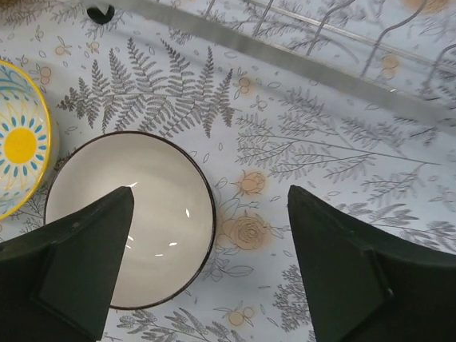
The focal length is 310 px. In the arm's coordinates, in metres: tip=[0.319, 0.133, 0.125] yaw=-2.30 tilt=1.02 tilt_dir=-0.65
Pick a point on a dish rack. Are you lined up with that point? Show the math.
Dish rack: at (344, 41)
Spot straight below the gripper: (227, 196)
Gap right in the picture ≈ 0.096 m
Gap up in the picture ≈ 0.125 m
Picture right, in the arm's axes = (cos(yaw), sin(yaw)) = (cos(-2.30), sin(-2.30)) = (-0.666, -0.746)
Picture up, in the arm's axes = (-sin(yaw), cos(yaw)) = (0.746, -0.666)
Move = gap right × picture right + gap up × picture up = 0.096 × (-0.666, -0.746) + 0.125 × (0.746, -0.666) = (0.029, -0.155) m
Target = tip + move = (0.319, 0.133) + (0.029, -0.155) = (0.348, -0.022) m
Distance to move = √(0.029² + (-0.155)²) = 0.158 m
Lined up (within 0.02 m)? 0.158 ≥ 0.02, so no
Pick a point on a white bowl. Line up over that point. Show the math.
White bowl: at (168, 246)
Spot straight below the gripper: (227, 196)
Gap right in the picture ≈ -0.047 m
Gap up in the picture ≈ -0.041 m
Picture right, in the arm's axes = (cos(yaw), sin(yaw)) = (cos(-2.30), sin(-2.30)) = (-0.666, -0.746)
Picture up, in the arm's axes = (-sin(yaw), cos(yaw)) = (0.746, -0.666)
Move = gap right × picture right + gap up × picture up = -0.047 × (-0.666, -0.746) + (-0.041) × (0.746, -0.666) = (0.001, 0.062) m
Target = tip + move = (0.319, 0.133) + (0.001, 0.062) = (0.320, 0.195) m
Distance to move = √(0.001² + 0.062²) = 0.062 m
Already lined up (within 0.02 m)? 0.062 ≥ 0.02, so no
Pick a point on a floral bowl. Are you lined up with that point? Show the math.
Floral bowl: at (7, 133)
Spot straight below the gripper: (227, 196)
Gap right in the picture ≈ -0.192 m
Gap up in the picture ≈ 0.053 m
Picture right, in the arm's axes = (cos(yaw), sin(yaw)) = (cos(-2.30), sin(-2.30)) = (-0.666, -0.746)
Picture up, in the arm's axes = (-sin(yaw), cos(yaw)) = (0.746, -0.666)
Move = gap right × picture right + gap up × picture up = -0.192 × (-0.666, -0.746) + 0.053 × (0.746, -0.666) = (0.167, 0.108) m
Target = tip + move = (0.319, 0.133) + (0.167, 0.108) = (0.486, 0.241) m
Distance to move = √(0.167² + 0.108²) = 0.199 m
Lined up (within 0.02 m)? 0.199 ≥ 0.02, so no
